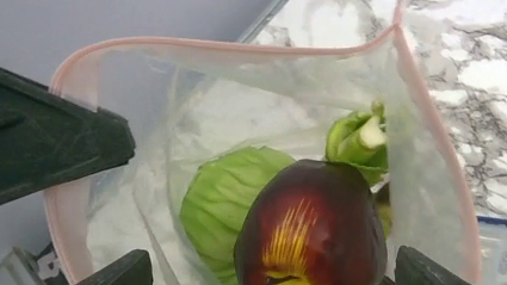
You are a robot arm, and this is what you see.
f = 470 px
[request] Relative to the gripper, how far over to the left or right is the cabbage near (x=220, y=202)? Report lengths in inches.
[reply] About 1.4 in left.
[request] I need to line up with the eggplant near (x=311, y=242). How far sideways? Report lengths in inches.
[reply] Roughly 0.6 in right.
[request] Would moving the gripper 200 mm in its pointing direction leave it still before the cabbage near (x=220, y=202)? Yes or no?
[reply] no
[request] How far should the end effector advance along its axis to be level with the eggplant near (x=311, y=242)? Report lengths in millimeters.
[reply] About 32 mm along the axis.
